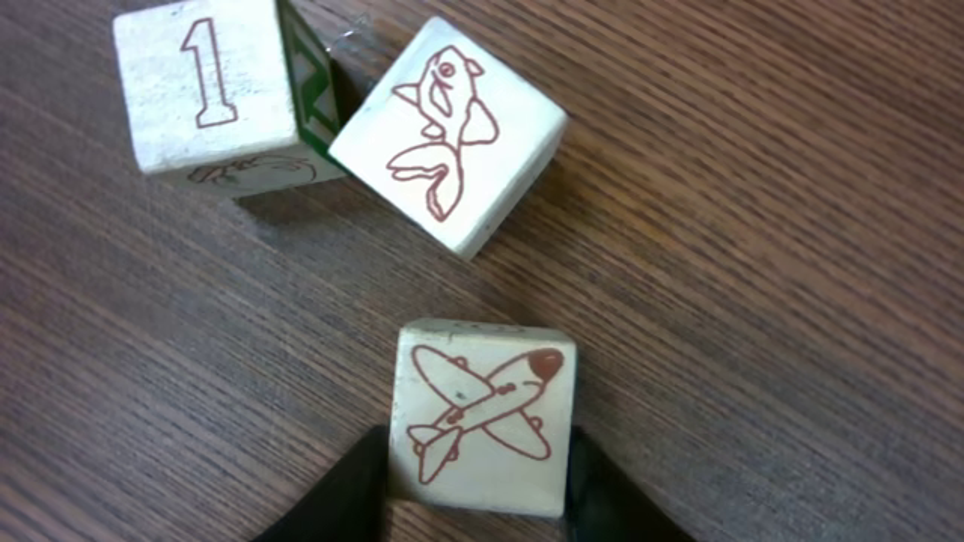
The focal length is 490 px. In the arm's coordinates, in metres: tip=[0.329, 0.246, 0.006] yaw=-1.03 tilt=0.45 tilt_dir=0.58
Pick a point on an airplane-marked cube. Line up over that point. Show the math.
Airplane-marked cube: at (484, 374)
Where the gripper would land: (476, 448)
Gap right in the image ≈ 0.001 m
Gap up in the image ≈ 0.017 m
Image right, in the arm's axes = (cos(yaw), sin(yaw)) = (cos(-1.03), sin(-1.03)) = (0.515, -0.857)
Image up, in the arm's axes = (-sin(yaw), cos(yaw)) = (0.857, 0.515)
Move = gap right × image right + gap up × image up = 0.001 × (0.515, -0.857) + 0.017 × (0.857, 0.515) = (0.015, 0.008) m
Goal = tip + move = (0.329, 0.246) + (0.015, 0.008) = (0.344, 0.254) m
Distance to move = √(0.015² + 0.008²) = 0.017 m
Lined up to begin with (within 0.02 m)? 0.017 < 0.02, so yes
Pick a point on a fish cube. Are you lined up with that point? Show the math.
Fish cube: at (446, 142)
Where the gripper would land: (476, 448)
Gap right in the image ≈ -0.006 m
Gap up in the image ≈ 0.056 m
Image right, in the arm's axes = (cos(yaw), sin(yaw)) = (cos(-1.03), sin(-1.03)) = (0.515, -0.857)
Image up, in the arm's axes = (-sin(yaw), cos(yaw)) = (0.857, 0.515)
Move = gap right × image right + gap up × image up = -0.006 × (0.515, -0.857) + 0.056 × (0.857, 0.515) = (0.045, 0.034) m
Goal = tip + move = (0.329, 0.246) + (0.045, 0.034) = (0.374, 0.280) m
Distance to move = √(0.045² + 0.034²) = 0.056 m
Lined up (within 0.02 m)? 0.056 ≥ 0.02, so no
